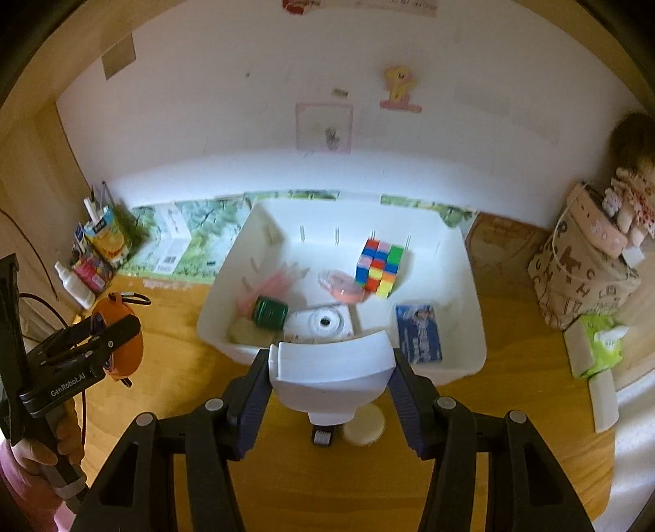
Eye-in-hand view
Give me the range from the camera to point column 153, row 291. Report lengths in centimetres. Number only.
38.5
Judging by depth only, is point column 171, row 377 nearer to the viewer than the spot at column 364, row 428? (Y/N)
N
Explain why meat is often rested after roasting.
Resting lets the juices redistribute and thicken, so less liquid runs out when the meat is cut.
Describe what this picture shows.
A black gripper reaches over a wooden desk toward a white bin holding assorted small items, with a hand on a black handle at the left and a doll and fabric basket at the right.
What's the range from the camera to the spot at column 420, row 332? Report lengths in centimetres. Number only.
29.2
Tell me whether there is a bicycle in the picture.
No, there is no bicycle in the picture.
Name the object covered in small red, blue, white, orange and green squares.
A puzzle cube
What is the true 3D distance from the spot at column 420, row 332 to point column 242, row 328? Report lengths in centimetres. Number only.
22.8
